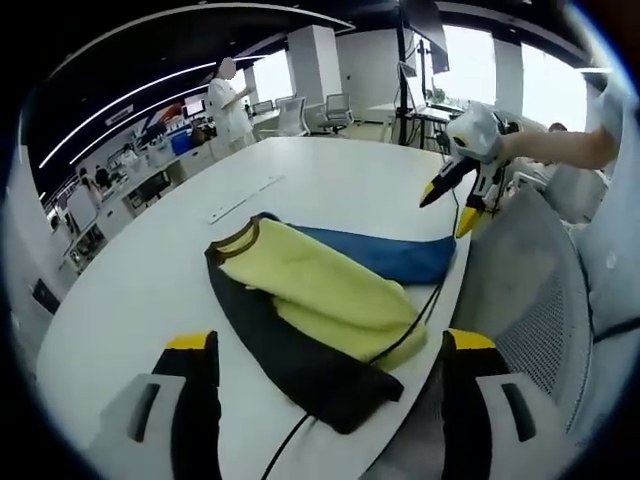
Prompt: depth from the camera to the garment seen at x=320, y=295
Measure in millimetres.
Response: roughly 293 millimeters

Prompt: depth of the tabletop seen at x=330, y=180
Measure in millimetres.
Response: roughly 595 millimeters

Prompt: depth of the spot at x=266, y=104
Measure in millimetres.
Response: roughly 3602 millimeters

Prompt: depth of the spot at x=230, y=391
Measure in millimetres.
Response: roughly 201 millimeters

